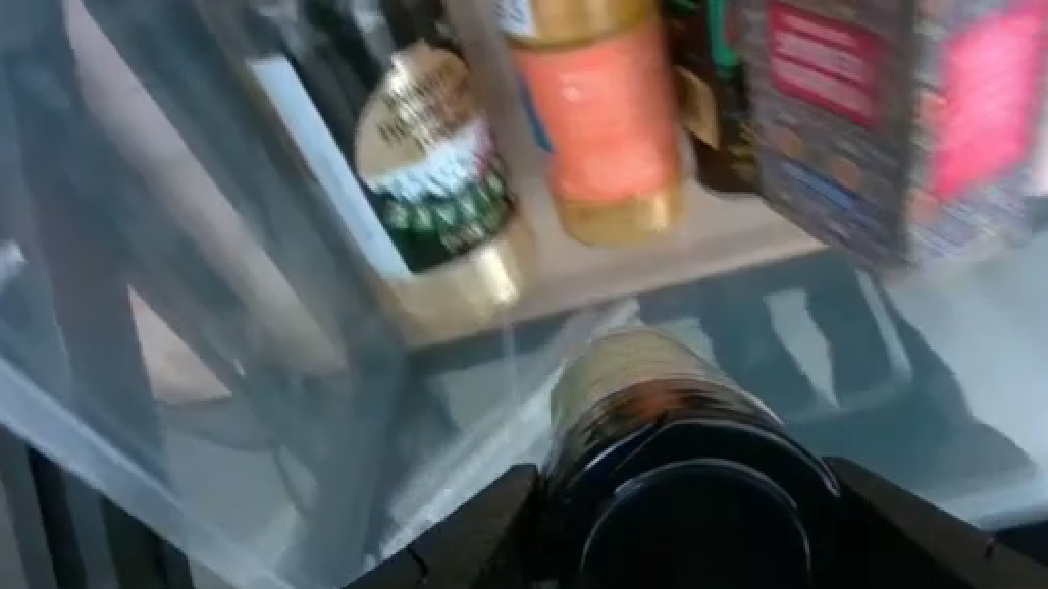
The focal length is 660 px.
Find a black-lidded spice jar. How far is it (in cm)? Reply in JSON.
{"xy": [686, 500], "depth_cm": 8.5}
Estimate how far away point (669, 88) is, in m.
0.199
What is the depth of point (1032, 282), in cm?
32.5
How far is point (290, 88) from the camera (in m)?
0.178
